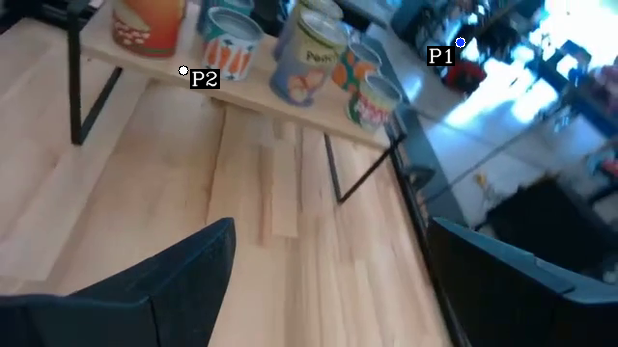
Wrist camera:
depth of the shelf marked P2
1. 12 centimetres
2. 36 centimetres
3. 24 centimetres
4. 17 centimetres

2

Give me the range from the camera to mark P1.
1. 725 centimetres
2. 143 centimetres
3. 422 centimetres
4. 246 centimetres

3

